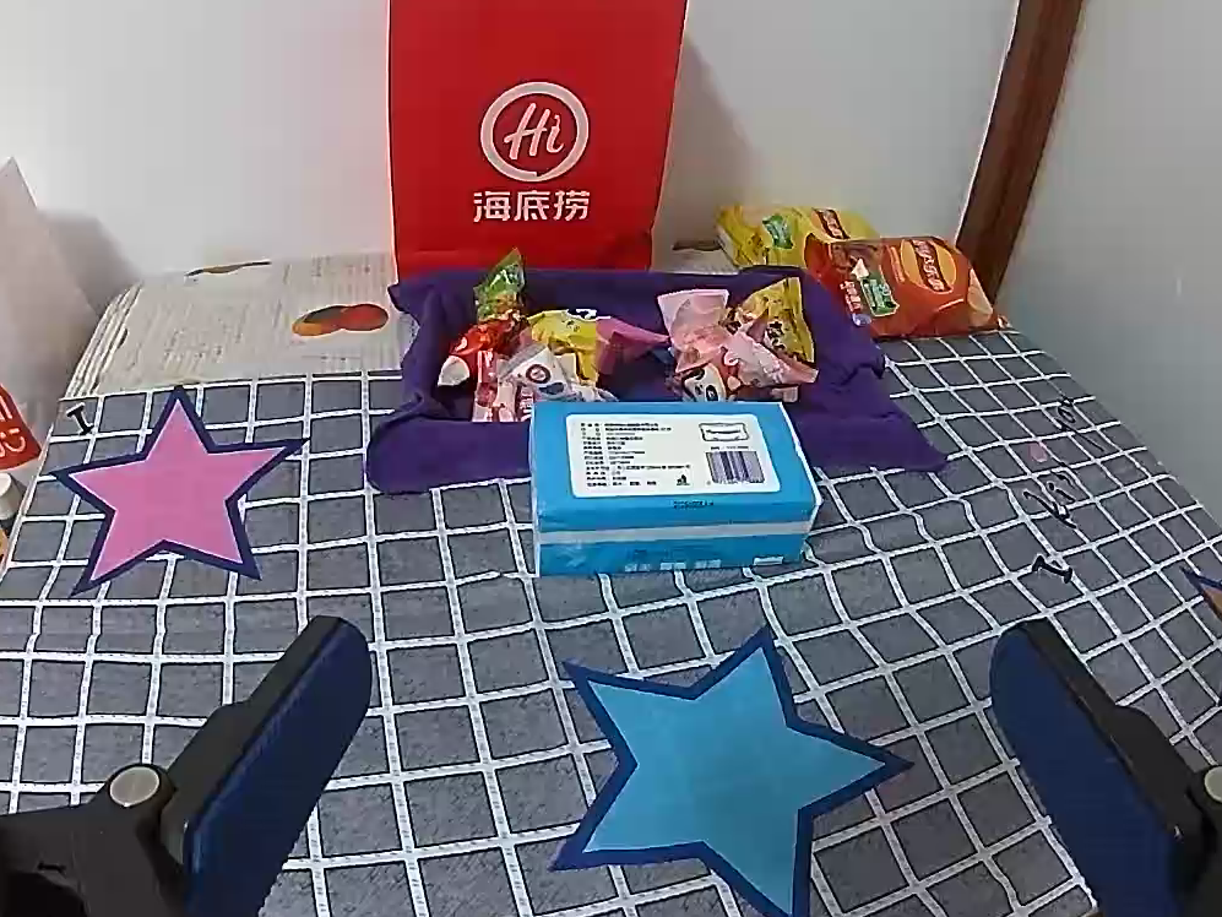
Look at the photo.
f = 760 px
Between the blue box at (635, 486) and the purple cloth at (847, 418), the one lying at greater depth is the purple cloth.
From the lens, the red paper bag at (526, 87) is about 52.3 cm away.
At its longest, the blue box at (635, 486) measures roughly 15.7 cm.
The blue box at (635, 486) is roughly 9.7 cm across.
